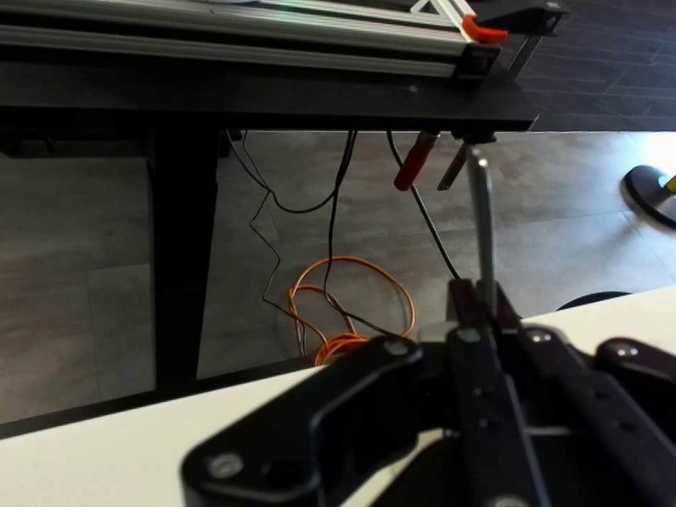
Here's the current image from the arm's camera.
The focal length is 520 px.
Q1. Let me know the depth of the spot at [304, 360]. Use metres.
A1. Around 1.135 m.

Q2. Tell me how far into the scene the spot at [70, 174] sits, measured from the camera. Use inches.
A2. About 53.3 in.

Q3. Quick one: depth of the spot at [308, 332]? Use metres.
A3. 1.225 m, roughly.

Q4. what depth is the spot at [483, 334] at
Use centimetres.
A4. Approximately 12.8 cm.

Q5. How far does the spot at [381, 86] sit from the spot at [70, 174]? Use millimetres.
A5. Close to 1162 mm.

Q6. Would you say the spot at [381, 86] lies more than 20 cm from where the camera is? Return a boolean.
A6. True

